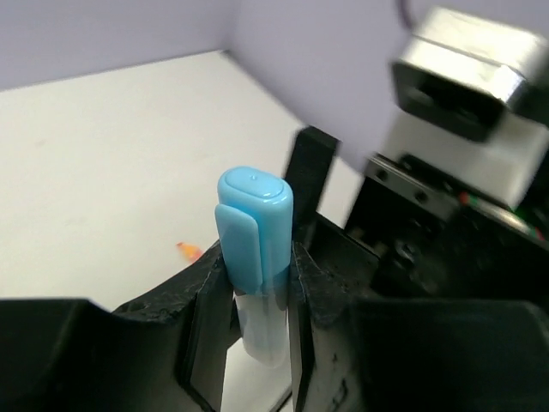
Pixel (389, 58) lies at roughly 67.1 cm from the camera.
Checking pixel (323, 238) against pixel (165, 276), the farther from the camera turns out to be pixel (165, 276).
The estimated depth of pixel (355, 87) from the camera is 74.8 cm.
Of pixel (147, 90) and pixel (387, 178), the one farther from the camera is pixel (147, 90).
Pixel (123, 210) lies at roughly 54.0 cm from the camera.
